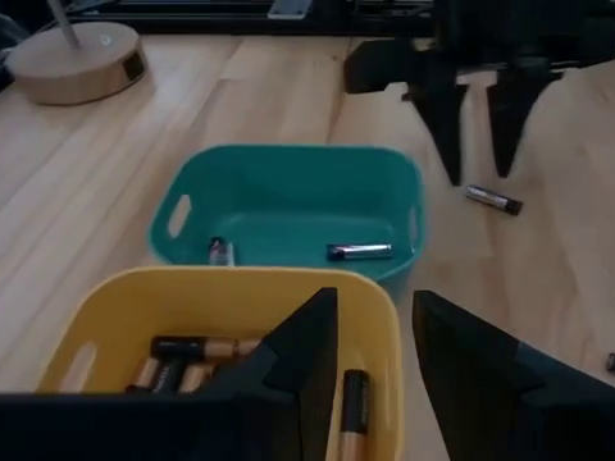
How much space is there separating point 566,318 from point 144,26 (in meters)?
0.604

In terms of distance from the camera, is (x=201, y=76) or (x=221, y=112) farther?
(x=201, y=76)

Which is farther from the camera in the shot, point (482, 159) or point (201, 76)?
point (201, 76)

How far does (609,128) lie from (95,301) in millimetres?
435

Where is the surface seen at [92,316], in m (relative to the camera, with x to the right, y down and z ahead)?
(-0.107, 0.044, 0.215)

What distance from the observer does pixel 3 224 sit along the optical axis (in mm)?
344

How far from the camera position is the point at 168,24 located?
0.572m

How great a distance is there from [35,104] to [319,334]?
1.714 ft

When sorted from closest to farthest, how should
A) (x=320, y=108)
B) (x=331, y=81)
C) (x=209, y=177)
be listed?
1. (x=209, y=177)
2. (x=320, y=108)
3. (x=331, y=81)

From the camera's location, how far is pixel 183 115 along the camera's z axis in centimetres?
43.3

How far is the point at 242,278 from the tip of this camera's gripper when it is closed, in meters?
0.120

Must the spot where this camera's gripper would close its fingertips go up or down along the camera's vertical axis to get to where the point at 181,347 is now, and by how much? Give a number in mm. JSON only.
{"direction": "down", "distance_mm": 46}

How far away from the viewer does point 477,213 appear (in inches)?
12.15

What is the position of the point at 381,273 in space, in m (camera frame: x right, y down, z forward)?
(0.049, 0.029, 0.275)

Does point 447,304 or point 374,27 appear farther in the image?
point 374,27

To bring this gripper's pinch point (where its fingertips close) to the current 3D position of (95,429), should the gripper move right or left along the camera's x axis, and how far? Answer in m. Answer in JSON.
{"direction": "left", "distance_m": 0.036}

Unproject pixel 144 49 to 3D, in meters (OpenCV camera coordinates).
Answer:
(-0.210, -0.234, 0.552)

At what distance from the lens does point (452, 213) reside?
31.1 centimetres

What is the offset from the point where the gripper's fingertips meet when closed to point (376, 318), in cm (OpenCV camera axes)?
(1.7, 2.4, 9.7)

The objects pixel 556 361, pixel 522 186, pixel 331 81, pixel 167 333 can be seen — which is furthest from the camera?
pixel 331 81

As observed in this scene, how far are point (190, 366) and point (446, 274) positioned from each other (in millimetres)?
169

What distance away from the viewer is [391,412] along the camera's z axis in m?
0.167

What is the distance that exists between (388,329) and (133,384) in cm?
14.0

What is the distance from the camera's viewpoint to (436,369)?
0.281 ft

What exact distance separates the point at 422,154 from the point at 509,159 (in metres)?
0.079

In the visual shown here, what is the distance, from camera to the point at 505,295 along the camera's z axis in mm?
258

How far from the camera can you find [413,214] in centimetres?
25.6
